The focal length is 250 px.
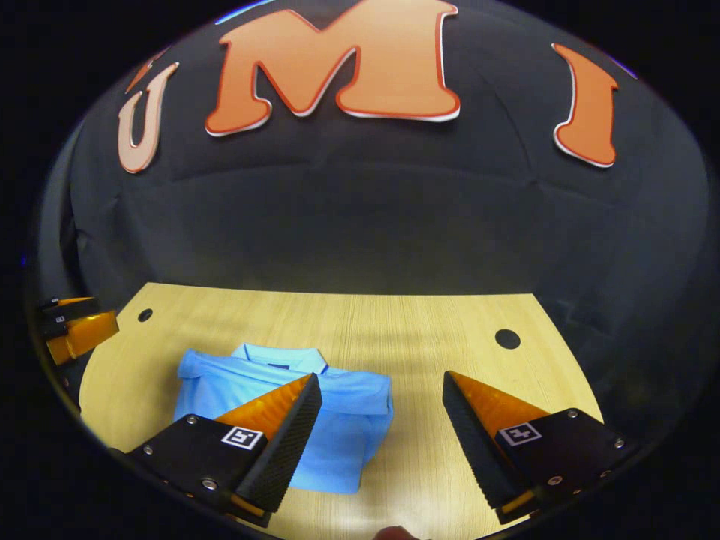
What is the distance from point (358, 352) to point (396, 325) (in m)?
0.090

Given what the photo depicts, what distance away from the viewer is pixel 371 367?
33.1 cm

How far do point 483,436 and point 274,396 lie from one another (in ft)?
0.347

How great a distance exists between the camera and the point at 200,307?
0.453 metres

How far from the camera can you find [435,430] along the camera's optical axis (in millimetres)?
229

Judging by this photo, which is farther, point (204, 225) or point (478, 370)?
point (204, 225)

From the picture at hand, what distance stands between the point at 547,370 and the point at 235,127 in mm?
639

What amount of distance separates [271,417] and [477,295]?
468 millimetres

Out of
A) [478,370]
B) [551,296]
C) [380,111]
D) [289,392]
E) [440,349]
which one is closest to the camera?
[289,392]

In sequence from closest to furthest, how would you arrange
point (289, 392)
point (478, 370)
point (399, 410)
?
point (289, 392), point (399, 410), point (478, 370)

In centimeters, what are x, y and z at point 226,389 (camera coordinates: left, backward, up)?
(20.6, -28.2, -20.1)

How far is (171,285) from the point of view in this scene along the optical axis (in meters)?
0.515

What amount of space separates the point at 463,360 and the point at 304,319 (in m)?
0.286

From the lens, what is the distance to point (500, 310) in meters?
0.417

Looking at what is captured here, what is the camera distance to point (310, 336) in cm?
39.1

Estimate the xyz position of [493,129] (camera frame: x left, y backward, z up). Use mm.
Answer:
(-164, -221, 205)

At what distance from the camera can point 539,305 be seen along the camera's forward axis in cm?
41.3

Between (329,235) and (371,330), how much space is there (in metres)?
0.192

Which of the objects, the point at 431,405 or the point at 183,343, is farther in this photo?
the point at 183,343

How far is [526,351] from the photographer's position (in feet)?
1.053

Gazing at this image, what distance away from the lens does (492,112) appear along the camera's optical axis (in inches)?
8.02

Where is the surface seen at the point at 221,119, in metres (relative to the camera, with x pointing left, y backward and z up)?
(0.205, -0.237, 0.246)

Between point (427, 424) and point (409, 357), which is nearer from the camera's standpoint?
point (427, 424)
